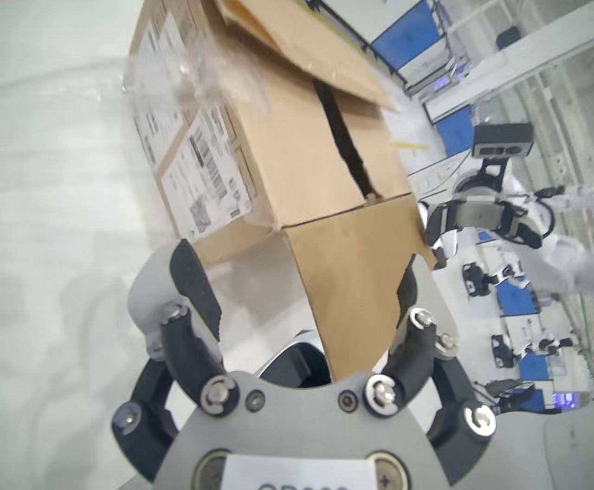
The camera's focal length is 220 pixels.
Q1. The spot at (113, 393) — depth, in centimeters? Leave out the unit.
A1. 16.7

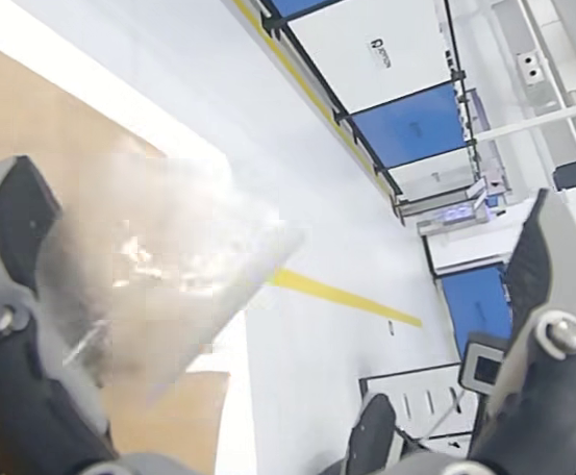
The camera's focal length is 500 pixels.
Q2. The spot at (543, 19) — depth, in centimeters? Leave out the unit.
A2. 570.5

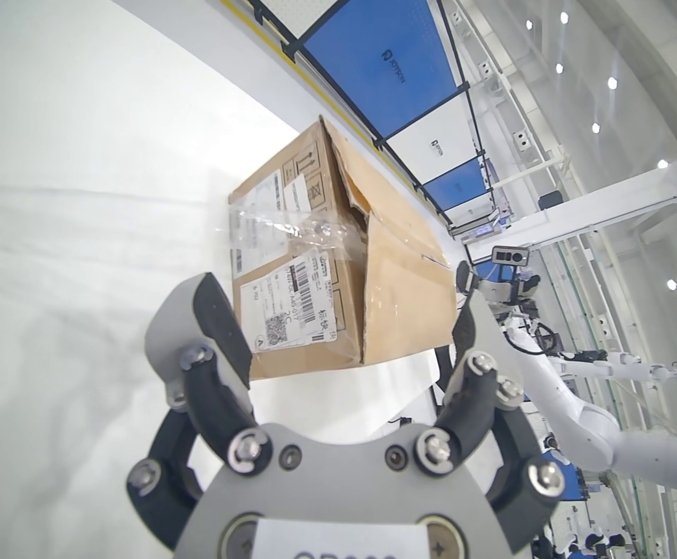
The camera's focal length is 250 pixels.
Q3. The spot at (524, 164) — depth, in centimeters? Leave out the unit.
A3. 486.6

